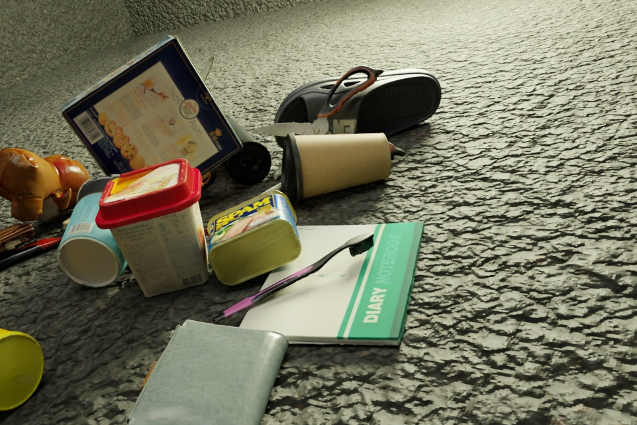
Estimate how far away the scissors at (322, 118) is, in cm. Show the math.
Edge pixels: (259, 127), (404, 154)
Real size across the view: about 21.2 cm
Size in pixels = sqrt((404 - 259)^2 + (154 - 127)^2) = 147 px
Focal length: about 610 px
Depth = focal length * real size / size in pixels = 610 * 21.2 / 147 = 88.0 cm
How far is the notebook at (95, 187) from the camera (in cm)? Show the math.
Edge pixels: (62, 222), (216, 178)
Real size across the view: about 25.0 cm
Size in pixels = sqrt((216 - 62)^2 + (222 - 178)^2) = 160 px
Depth = focal length * real size / size in pixels = 610 * 25.0 / 160 = 95.3 cm
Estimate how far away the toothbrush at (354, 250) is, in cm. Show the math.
Edge pixels: (215, 317), (374, 240)
Real size across the view: about 17.5 cm
Size in pixels = sqrt((374 - 215)^2 + (317 - 240)^2) = 177 px
Depth = focal length * real size / size in pixels = 610 * 17.5 / 177 = 60.3 cm
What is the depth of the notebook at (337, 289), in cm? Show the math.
Edge pixels: (248, 309), (408, 308)
Real size across the view: about 16.1 cm
Size in pixels = sqrt((408 - 248)^2 + (309 - 308)^2) = 160 px
Depth = focal length * real size / size in pixels = 610 * 16.1 / 160 = 61.4 cm
